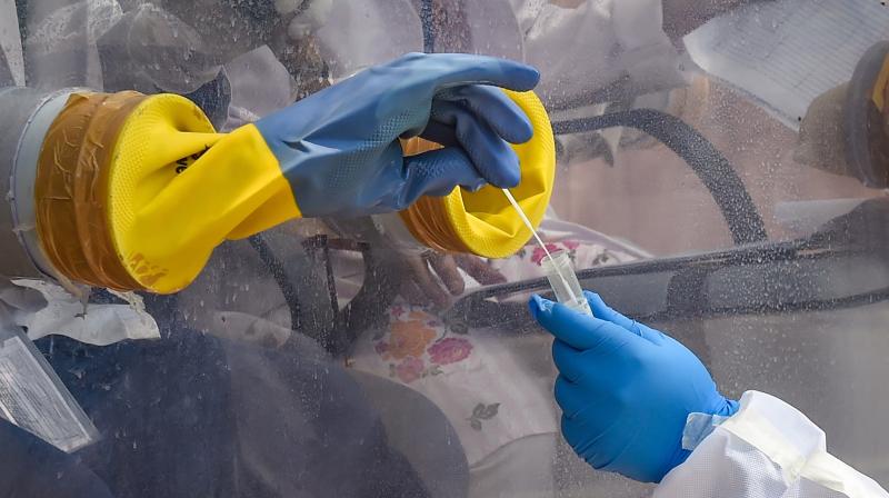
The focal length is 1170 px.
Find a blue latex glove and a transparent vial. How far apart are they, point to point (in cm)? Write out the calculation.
Blue latex glove: at (392, 109), depth ≈ 68.8 cm
Transparent vial: at (565, 281), depth ≈ 81.2 cm
Gap across the image ≈ 15.4 cm
Depth gap = 81.2 - 68.8 = 12.4 cm
Straight-line distance = sqrt(gap across the image^2 + depth gap^2) = sqrt(15.4^2 + 12.4^2) = 19.8 cm
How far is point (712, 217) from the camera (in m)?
1.15
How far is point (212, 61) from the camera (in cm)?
82.2
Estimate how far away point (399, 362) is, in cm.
95.4
